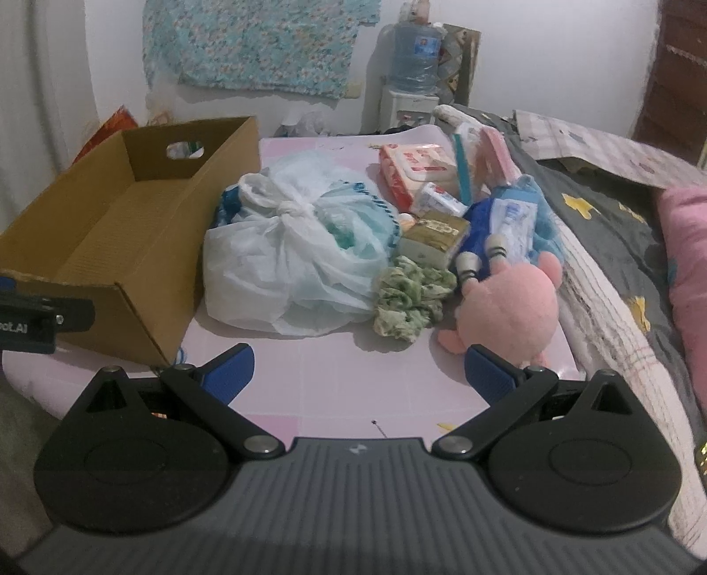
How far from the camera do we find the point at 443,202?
39.7 centimetres

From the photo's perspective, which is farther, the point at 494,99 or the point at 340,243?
the point at 494,99

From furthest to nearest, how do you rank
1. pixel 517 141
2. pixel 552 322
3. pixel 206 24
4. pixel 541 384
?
pixel 206 24 > pixel 517 141 > pixel 552 322 > pixel 541 384

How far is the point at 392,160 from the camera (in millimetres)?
514

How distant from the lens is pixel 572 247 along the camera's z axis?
0.382 m

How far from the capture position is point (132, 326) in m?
0.226

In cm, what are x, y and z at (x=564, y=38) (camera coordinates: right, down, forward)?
(137.2, -152.7, 145.4)

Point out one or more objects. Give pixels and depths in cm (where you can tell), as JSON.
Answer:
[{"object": "wet-wipe pack", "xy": [416, 170], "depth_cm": 48.5}, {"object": "pink pillow", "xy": [685, 255]}, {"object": "pink table", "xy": [336, 379], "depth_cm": 28.7}, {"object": "empty cardboard box", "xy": [109, 230], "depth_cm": 41.7}, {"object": "knotted white plastic bag", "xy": [292, 255], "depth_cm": 29.9}, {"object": "grey star-print blanket", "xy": [619, 230], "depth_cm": 45.6}]

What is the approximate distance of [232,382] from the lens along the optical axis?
0.105 m

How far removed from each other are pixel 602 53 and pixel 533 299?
8.487 feet

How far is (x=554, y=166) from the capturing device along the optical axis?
0.584m

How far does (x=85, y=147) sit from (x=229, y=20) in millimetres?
1007

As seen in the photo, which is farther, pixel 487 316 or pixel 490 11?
pixel 490 11

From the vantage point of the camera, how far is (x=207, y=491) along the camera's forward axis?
0.130 ft

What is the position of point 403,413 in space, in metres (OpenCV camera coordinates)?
(0.039, 0.124, 0.264)

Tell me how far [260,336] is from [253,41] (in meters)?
1.799

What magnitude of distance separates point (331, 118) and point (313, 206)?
5.794ft

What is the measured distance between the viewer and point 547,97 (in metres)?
1.756
